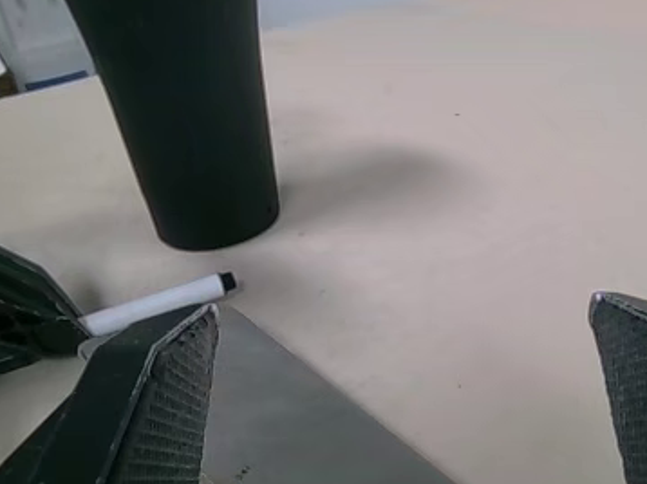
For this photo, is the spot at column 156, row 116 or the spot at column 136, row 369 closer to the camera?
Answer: Should be the spot at column 136, row 369.
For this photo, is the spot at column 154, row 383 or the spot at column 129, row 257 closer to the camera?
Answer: Should be the spot at column 154, row 383.
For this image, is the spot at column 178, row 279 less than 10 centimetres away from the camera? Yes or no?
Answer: No
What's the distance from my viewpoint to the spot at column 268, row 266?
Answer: Estimated at 30.3 centimetres.
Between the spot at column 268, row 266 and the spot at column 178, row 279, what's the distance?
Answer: Roughly 3.8 centimetres in a straight line.
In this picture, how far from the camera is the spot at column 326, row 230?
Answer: Estimated at 32.6 centimetres.
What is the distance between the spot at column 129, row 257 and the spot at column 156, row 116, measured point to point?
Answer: That's roughly 6.9 centimetres.
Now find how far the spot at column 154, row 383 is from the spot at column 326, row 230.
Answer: About 25.2 centimetres apart.
